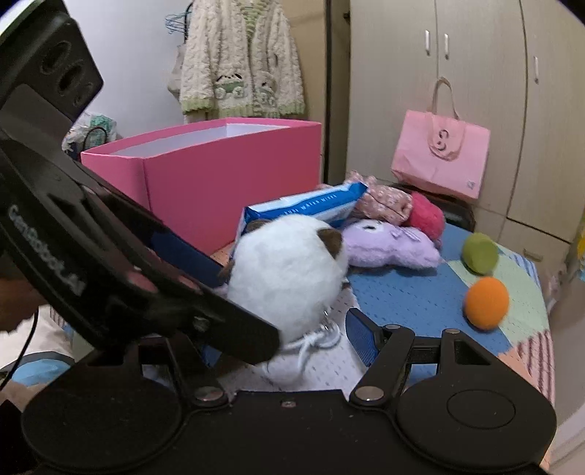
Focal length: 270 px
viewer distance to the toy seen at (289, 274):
14.4 cm
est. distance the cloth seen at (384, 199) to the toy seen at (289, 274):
14.8 cm
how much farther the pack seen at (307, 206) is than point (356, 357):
4.3 cm
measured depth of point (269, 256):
14.8 cm
